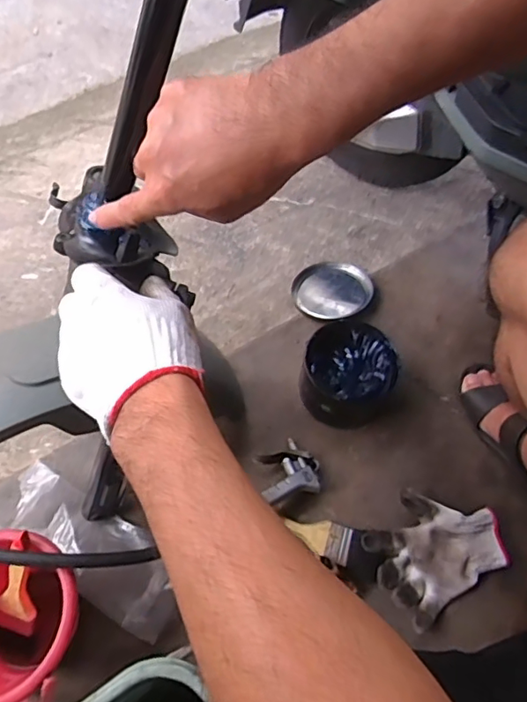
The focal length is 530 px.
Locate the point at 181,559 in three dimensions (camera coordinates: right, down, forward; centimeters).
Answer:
(-3.6, 9.1, 24.0)

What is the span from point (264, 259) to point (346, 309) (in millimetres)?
166

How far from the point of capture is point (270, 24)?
5.173 ft

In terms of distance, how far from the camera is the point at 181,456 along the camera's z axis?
0.258 m

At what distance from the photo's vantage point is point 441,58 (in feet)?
0.881

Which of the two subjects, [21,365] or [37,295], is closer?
[21,365]

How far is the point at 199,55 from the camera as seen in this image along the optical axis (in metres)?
1.512

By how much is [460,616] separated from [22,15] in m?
1.955

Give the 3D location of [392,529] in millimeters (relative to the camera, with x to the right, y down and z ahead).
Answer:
(164, 225, 693)

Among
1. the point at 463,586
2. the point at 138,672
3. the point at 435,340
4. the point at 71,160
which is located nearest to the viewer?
the point at 138,672

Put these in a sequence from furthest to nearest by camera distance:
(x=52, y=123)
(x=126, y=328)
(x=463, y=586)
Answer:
(x=52, y=123), (x=463, y=586), (x=126, y=328)

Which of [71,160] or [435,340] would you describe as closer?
[435,340]

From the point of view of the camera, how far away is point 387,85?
10.67 inches

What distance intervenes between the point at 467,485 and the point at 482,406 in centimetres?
10.9

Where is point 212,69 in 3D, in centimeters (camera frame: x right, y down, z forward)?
(-14.4, -80.1, 144.0)

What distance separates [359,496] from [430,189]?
0.629 meters

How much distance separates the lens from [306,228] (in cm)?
94.4

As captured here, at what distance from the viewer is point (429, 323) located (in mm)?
849

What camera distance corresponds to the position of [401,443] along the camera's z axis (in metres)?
0.749

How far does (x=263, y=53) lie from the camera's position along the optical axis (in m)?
1.518

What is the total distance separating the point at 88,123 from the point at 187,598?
4.214 ft

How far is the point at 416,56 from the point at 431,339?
62.4cm

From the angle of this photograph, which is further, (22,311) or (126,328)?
(22,311)
